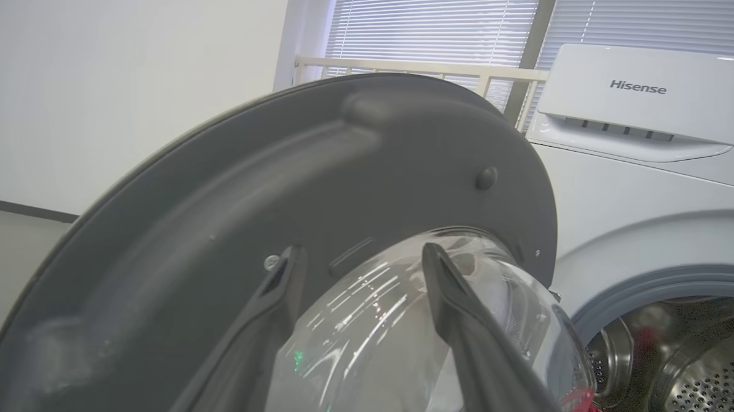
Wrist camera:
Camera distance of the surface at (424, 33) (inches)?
57.3 inches.
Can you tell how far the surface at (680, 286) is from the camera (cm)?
32.1 centimeters.
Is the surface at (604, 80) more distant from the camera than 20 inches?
No.
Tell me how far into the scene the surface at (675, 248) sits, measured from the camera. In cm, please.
32.7 centimeters.
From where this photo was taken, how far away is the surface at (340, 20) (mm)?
1689 millimeters.
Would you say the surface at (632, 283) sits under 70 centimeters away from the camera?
Yes.
